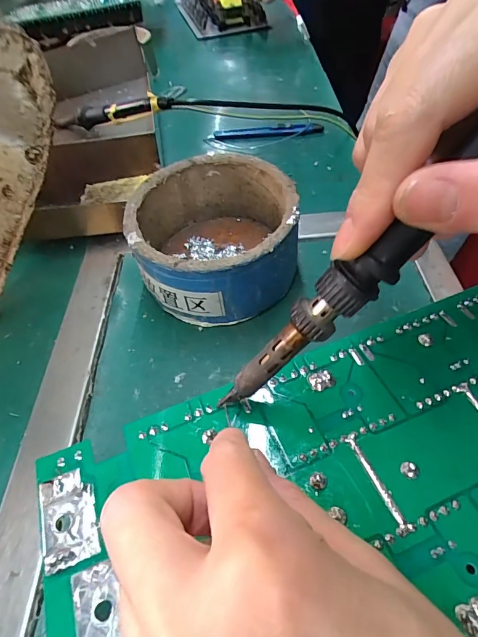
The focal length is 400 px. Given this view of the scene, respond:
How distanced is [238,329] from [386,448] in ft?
0.47

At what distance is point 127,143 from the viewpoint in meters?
0.34

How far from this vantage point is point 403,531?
153 millimetres

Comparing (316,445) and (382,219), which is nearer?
(382,219)

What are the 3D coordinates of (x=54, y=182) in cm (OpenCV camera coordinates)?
(-16.7, -12.3, 36.3)

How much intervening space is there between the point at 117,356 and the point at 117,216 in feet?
0.42

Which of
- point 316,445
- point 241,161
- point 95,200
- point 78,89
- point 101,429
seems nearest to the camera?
point 316,445

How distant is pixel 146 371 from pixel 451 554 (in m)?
0.20

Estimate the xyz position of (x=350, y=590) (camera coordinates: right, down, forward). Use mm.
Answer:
(23, 57, 84)

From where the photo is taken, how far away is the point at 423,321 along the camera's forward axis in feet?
0.71

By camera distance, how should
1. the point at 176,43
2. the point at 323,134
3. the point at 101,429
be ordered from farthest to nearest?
1. the point at 176,43
2. the point at 323,134
3. the point at 101,429

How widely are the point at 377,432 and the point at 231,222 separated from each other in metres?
0.23

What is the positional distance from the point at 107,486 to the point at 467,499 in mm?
149

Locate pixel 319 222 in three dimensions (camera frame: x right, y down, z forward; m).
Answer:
(0.070, -0.084, 0.350)

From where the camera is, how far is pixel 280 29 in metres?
0.72

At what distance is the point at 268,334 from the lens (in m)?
0.29

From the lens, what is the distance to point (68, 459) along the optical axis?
0.602 ft

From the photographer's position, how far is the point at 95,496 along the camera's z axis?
6.76 inches

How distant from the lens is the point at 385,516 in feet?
0.52

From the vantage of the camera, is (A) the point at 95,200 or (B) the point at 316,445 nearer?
(B) the point at 316,445

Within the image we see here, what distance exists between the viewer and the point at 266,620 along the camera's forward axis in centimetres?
7.7

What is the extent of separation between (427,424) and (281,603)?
5.01 inches

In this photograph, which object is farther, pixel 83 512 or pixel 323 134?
pixel 323 134
